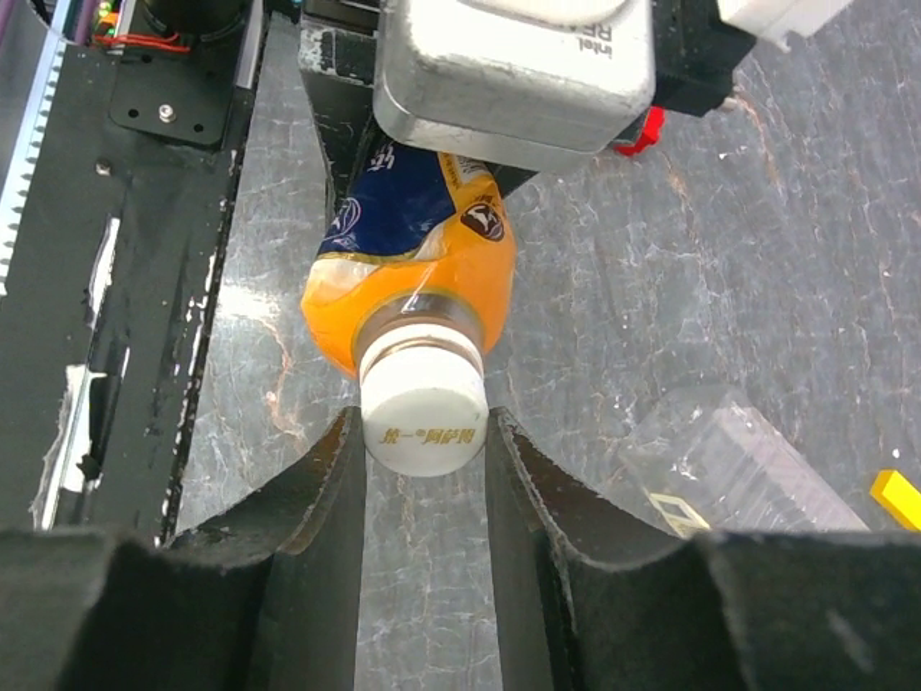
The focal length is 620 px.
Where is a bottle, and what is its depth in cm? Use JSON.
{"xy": [405, 301], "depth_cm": 15.8}
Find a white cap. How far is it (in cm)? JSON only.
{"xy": [422, 382], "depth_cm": 13.2}
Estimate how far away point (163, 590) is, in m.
0.038
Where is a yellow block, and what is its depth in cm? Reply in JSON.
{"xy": [892, 490], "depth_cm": 49.1}
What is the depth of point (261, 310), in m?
0.400
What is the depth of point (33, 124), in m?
0.382
